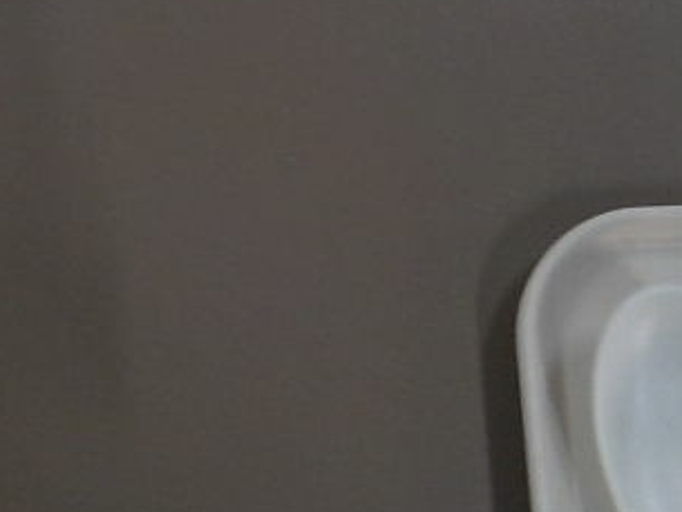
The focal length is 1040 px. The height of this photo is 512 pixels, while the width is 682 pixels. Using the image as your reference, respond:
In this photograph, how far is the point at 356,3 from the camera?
298mm

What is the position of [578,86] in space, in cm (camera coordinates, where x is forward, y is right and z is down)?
(30.4, 6.7, -4.8)

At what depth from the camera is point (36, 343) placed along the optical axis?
277 mm

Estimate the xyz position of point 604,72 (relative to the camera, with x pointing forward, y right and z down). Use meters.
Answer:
(0.305, 0.074, -0.052)

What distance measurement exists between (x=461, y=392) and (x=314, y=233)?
6.0 centimetres

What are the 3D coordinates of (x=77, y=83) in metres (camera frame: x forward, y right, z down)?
(0.285, -0.073, -0.048)

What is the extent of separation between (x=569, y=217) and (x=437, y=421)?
6.8 centimetres

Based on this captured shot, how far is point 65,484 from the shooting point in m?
0.27

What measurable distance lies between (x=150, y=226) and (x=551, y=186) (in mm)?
113

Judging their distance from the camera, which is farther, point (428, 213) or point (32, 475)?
point (428, 213)

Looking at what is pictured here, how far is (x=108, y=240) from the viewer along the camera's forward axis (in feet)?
0.93

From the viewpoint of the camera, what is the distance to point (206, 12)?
29.2 centimetres

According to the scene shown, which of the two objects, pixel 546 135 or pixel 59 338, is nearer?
pixel 59 338

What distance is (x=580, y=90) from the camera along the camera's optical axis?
0.997 ft

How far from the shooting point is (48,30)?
28.6 cm

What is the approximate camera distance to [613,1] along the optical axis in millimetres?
308

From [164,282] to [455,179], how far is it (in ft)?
0.28

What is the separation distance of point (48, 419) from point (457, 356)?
114 mm

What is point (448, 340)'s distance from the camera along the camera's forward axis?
0.958ft

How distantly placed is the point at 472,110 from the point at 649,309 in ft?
0.24
